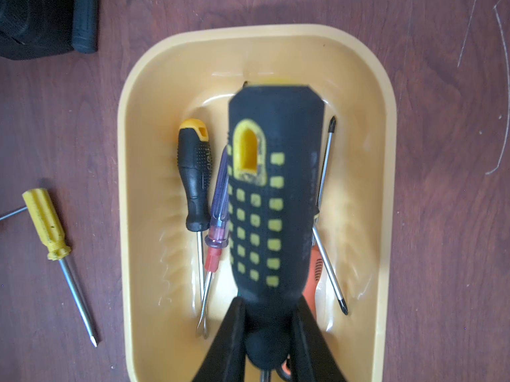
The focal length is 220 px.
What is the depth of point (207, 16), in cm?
19.5
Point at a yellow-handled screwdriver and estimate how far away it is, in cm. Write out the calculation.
Location: (42, 210)
Edge pixels: (33, 189), (97, 345)
Size in pixels = √((97 − 33)² + (345 − 189)²) = 169 px
Actual size ≈ 16.3 cm
Distance from the camera = focal length × actual size / size in pixels = 220 × 16.3 / 169 = 21.2 cm
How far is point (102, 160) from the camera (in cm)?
21.9
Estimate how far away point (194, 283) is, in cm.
20.9
